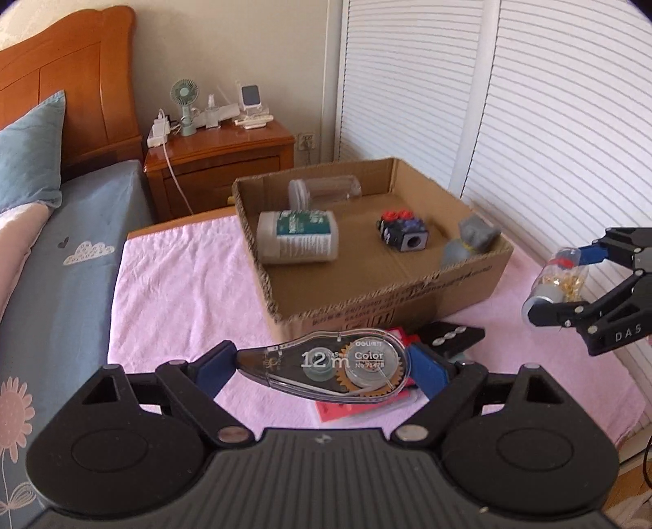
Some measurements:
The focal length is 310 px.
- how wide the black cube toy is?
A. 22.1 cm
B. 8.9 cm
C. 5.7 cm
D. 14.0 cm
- C
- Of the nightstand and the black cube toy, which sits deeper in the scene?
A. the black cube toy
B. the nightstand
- B
